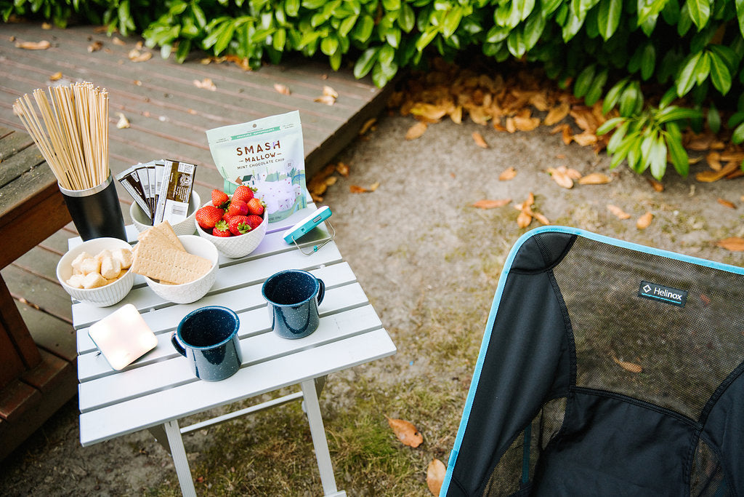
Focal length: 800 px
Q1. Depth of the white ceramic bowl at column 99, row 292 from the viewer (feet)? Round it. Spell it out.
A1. four feet

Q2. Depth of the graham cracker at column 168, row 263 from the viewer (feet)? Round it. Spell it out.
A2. four feet

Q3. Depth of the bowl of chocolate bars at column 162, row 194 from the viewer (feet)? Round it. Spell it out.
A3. four feet

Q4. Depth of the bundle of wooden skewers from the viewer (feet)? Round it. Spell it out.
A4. four feet

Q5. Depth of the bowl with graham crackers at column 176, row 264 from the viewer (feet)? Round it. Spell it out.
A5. four feet

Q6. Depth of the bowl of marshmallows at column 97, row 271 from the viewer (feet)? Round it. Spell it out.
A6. four feet

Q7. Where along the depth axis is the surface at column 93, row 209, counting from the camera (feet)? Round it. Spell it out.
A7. four feet

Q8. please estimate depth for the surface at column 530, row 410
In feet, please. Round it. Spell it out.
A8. four feet

